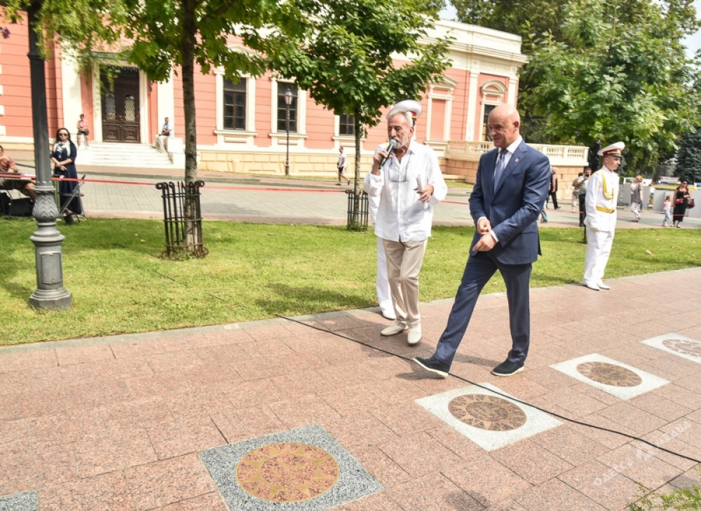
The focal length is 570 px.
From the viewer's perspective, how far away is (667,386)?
4.49m

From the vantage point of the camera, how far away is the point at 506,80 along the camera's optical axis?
3469cm

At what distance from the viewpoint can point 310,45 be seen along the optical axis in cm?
1154

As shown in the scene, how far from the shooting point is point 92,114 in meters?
24.6

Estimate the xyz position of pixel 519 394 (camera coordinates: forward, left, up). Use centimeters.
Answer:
(420, -123, -102)

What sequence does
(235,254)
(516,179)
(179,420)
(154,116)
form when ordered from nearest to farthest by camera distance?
(179,420)
(516,179)
(235,254)
(154,116)

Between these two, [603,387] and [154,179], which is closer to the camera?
[603,387]

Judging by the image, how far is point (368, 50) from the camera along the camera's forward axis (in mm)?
11547

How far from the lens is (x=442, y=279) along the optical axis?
7945mm

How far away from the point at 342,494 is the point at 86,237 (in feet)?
25.2

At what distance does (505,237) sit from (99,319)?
145 inches

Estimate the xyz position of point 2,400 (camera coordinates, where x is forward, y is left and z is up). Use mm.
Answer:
(3658, 2220, -925)

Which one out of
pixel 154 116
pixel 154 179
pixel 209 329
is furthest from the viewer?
pixel 154 116

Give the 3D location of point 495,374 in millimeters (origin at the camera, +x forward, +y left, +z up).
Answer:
(4512, -1144, -937)

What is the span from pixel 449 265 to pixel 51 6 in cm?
625

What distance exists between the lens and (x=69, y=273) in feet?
22.5

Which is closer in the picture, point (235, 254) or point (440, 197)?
point (440, 197)

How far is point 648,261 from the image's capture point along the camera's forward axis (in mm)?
10992

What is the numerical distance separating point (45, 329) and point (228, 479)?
9.53ft

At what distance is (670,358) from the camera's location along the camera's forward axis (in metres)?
5.17

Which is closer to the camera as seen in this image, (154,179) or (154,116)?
(154,179)

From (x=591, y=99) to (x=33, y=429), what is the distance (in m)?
12.4

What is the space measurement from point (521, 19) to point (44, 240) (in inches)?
1631
